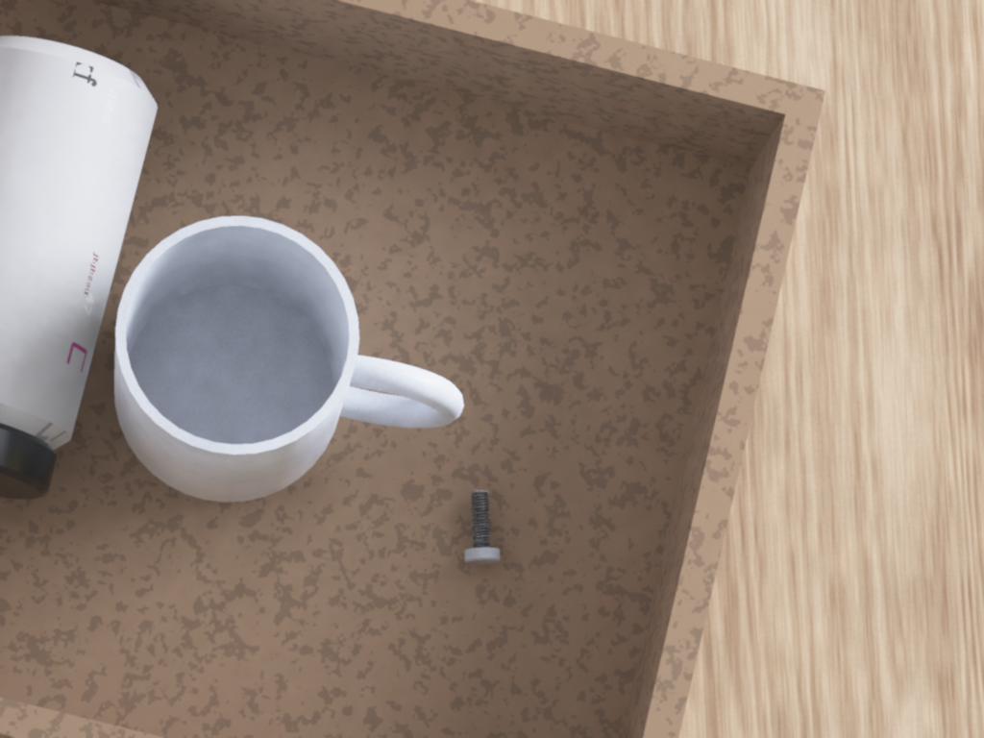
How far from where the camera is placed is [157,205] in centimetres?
138.9

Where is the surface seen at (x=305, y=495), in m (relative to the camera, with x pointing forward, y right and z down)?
(1.376, -0.061, 0.041)

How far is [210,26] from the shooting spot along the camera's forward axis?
1397 millimetres

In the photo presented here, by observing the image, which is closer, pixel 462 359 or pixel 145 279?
pixel 145 279

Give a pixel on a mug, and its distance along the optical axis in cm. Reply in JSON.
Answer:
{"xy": [251, 361], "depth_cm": 137.8}

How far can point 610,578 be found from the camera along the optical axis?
1.380 m

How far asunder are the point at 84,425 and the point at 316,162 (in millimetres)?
116

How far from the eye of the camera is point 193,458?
1.305m

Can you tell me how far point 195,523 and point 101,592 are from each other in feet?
0.124

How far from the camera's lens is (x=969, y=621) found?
54.76 inches

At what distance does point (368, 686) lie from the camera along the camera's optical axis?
136.6 centimetres

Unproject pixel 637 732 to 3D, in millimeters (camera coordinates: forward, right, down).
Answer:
(1318, 45, 113)

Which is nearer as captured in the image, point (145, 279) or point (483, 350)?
point (145, 279)

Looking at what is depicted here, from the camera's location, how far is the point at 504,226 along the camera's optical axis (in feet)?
4.590

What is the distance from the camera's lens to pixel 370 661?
4.485ft

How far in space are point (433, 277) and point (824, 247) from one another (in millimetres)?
132

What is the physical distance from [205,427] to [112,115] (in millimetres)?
109

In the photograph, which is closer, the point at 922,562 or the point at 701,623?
the point at 701,623
